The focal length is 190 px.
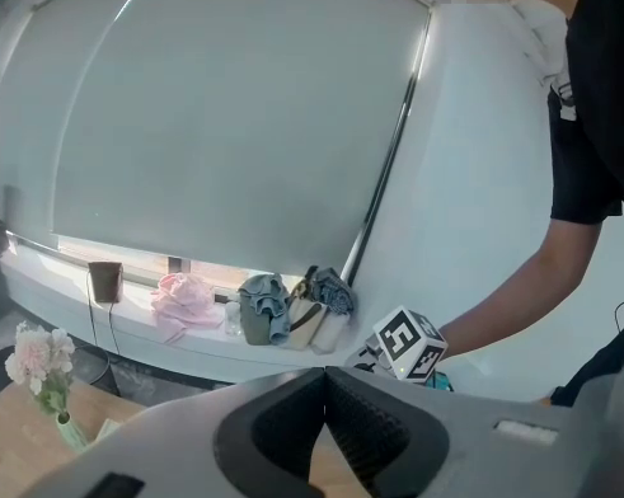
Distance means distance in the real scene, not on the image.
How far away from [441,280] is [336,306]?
556 millimetres

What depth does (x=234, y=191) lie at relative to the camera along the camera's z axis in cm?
84.1

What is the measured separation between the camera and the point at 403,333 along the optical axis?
0.726 ft

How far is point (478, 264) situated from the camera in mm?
852

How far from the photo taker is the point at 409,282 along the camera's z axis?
31.76 inches

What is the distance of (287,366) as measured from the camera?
0.839 meters

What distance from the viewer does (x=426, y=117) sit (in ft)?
2.311

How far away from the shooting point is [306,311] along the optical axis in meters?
0.775

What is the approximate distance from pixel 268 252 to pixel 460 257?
0.978 m

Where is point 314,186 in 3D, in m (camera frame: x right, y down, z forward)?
(0.010, -0.299, 0.896)

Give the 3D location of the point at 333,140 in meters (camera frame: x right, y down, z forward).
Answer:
(0.096, -0.515, 0.848)

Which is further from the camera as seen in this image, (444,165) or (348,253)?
(348,253)

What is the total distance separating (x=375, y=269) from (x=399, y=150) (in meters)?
0.621

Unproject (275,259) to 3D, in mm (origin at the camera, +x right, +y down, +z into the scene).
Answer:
(-187, 53, 965)

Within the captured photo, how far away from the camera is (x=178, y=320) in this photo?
0.739m

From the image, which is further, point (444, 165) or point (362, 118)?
point (362, 118)

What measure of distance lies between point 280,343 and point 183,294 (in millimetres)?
521

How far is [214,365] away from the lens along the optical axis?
0.782 meters

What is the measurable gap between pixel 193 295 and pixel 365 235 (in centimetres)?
92.2

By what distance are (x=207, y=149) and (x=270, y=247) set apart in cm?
53.8
